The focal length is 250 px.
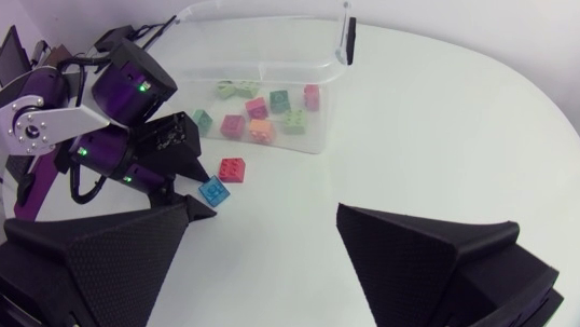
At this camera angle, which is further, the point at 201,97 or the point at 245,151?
the point at 245,151

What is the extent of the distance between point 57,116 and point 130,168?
0.089 m

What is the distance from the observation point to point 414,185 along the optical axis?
1.005 feet

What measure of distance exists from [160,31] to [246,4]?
0.463 ft

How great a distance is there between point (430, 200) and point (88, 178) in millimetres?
646

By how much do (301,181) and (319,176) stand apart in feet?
0.086

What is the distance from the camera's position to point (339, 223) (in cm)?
10.7

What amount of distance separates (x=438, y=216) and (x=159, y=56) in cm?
46.1

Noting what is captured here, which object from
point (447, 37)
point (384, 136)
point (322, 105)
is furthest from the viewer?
point (447, 37)

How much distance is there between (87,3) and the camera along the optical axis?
719mm

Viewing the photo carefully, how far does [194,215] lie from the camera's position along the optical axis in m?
0.262

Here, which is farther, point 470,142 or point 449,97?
point 449,97

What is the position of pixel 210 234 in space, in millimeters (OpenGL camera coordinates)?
(-107, -100, -317)

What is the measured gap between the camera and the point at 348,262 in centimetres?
27.4

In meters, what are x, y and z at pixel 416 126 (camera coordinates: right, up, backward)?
(0.203, 0.054, -0.350)

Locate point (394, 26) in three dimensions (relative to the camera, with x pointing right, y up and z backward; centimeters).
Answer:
(26.6, 32.8, -49.7)

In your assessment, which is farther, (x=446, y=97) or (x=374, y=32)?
(x=374, y=32)

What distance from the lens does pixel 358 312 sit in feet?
0.790

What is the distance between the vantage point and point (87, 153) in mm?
160

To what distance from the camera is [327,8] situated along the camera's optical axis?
280mm

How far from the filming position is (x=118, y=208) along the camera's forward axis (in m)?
0.360

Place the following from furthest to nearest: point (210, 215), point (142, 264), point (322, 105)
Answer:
point (210, 215) → point (322, 105) → point (142, 264)

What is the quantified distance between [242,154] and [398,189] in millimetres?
237
